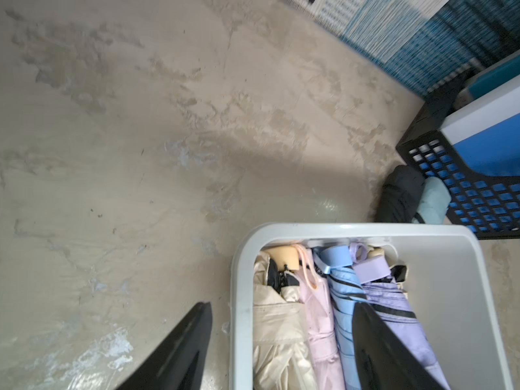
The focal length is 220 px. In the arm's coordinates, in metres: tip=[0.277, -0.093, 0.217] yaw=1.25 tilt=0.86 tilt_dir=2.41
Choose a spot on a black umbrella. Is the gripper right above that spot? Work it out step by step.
Black umbrella: at (401, 195)
Spot straight below the gripper: (248, 295)
Offset right in the image ≈ 0.293 m
Offset up in the image ≈ 0.121 m
Image right, in the arm's axes = (cos(yaw), sin(yaw)) = (cos(1.25), sin(1.25)) = (0.315, 0.949)
Image up, in the arm's axes = (-sin(yaw), cos(yaw)) = (-0.949, 0.315)
Move = offset right * image right + offset up * image up = 0.293 * (0.315, 0.949) + 0.121 * (-0.949, 0.315) = (-0.023, 0.316) m
Goal = tip + move = (0.277, -0.093) + (-0.023, 0.316) = (0.254, 0.223) m
Distance to move = sqrt((-0.023)^2 + 0.316^2) = 0.317 m
Lined up (within 0.02 m)? 0.317 >= 0.02, so no
